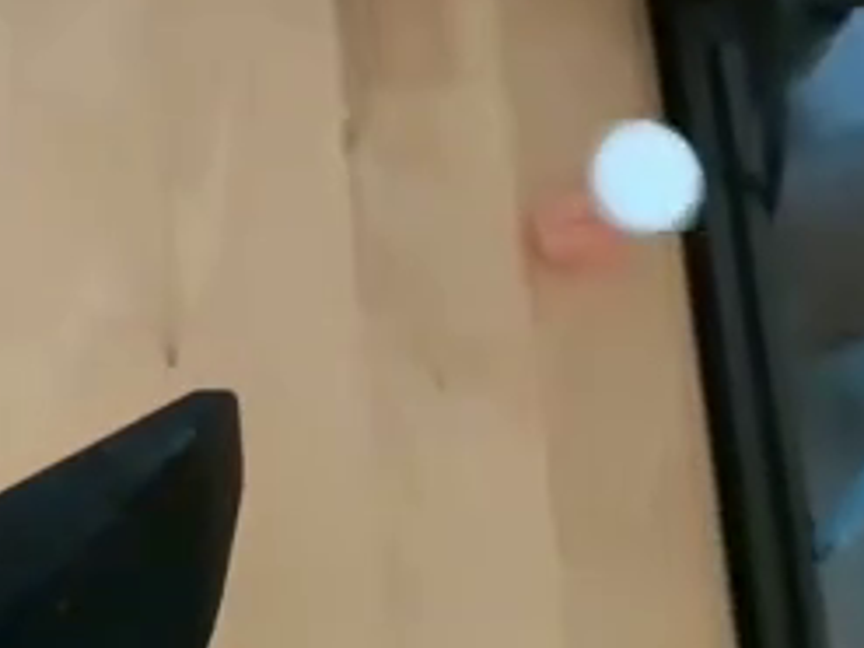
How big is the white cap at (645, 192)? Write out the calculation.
Physical size ≈ 2.7 cm
Edges: (645, 120), (645, 232)
Size in the image = 232 − 120 = 112 px
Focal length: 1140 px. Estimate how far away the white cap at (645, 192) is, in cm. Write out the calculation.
Distance = focal length × physical size ÷ size in the image = 1140 × 2.7 ÷ 112 = 27.5 cm
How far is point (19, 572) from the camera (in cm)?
6.8
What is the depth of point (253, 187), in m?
0.302
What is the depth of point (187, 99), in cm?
30.2
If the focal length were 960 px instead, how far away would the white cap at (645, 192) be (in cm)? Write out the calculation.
Distance = focal length × physical size ÷ size in the image = 960 × 2.7 ÷ 112 = 23.1 cm
